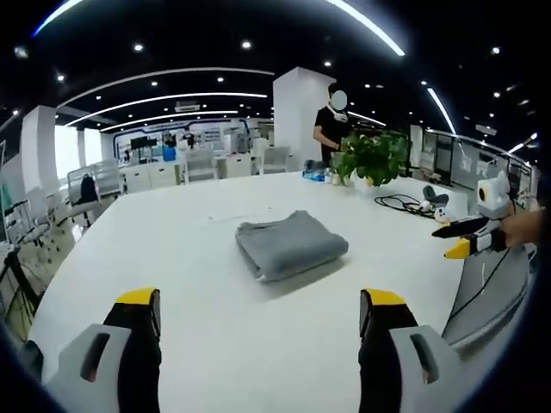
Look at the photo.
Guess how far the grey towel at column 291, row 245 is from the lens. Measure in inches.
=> 12.5 inches
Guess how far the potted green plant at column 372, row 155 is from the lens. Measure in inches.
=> 27.6 inches
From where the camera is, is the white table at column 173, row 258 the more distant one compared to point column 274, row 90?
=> no
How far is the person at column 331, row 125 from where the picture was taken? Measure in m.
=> 1.616 meters
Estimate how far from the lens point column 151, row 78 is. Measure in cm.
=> 276.6 centimeters
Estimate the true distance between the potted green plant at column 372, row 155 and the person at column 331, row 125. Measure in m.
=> 1.106 meters
